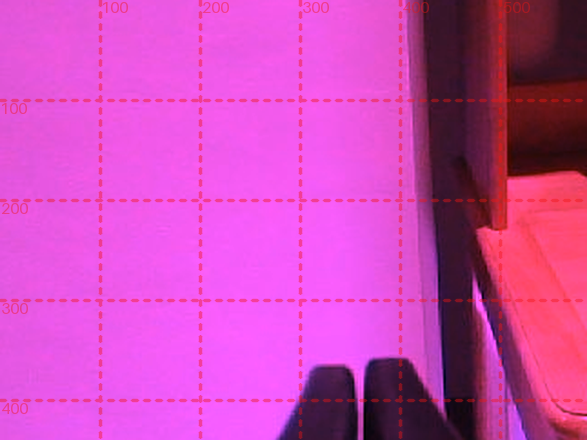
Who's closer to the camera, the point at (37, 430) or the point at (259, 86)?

The point at (259, 86) is in front.

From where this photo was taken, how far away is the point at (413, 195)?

It's 790 mm away.

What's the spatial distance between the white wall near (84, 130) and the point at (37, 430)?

311 mm or so.

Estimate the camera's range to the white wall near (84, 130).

Roughly 792 mm from the viewpoint.

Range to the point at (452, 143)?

The point at (452, 143) sits about 980 mm away.

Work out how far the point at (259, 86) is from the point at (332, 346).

Close to 257 mm.

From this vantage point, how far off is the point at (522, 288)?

Estimated at 680 mm.

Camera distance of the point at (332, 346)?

The camera is 852 mm from the point at (332, 346).

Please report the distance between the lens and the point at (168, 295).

Estimated at 844 mm.

